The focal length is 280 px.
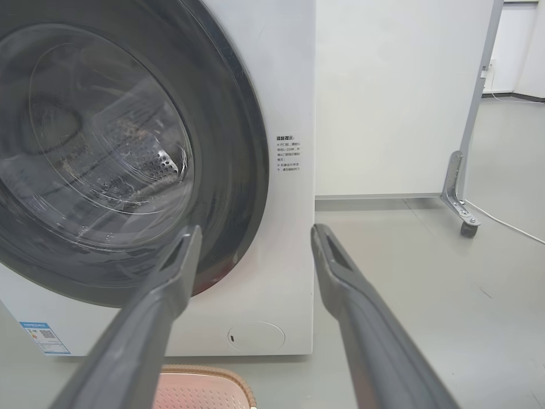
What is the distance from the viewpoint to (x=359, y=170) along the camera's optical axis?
1.023 metres

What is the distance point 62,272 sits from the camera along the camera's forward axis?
426mm

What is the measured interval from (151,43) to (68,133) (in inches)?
8.23

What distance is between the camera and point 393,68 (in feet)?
2.860

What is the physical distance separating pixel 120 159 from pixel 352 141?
76.1 centimetres

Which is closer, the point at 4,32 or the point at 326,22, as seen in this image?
the point at 4,32

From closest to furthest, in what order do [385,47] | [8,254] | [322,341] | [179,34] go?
1. [179,34]
2. [8,254]
3. [322,341]
4. [385,47]

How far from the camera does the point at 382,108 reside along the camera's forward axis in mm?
923

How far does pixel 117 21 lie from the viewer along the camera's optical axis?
11.76 inches

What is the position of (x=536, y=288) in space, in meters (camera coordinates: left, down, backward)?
(-0.695, 0.219, -0.706)

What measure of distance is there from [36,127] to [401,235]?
1013 mm

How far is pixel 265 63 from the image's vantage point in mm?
330

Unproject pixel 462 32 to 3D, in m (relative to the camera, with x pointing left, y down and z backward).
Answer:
(-0.546, -0.494, -0.827)

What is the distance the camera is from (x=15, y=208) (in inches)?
16.16

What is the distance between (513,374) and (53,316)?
0.916 m

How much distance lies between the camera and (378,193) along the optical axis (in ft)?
3.491

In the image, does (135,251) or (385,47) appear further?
(385,47)

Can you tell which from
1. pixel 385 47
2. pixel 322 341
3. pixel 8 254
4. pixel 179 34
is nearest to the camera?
pixel 179 34

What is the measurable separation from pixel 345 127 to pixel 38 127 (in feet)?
2.681

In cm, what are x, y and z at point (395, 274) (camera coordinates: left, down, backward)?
(-35.9, 20.2, -80.2)

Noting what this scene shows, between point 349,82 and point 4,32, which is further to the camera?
point 349,82

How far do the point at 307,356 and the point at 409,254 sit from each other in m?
0.493

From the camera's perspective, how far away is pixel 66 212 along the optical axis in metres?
0.440
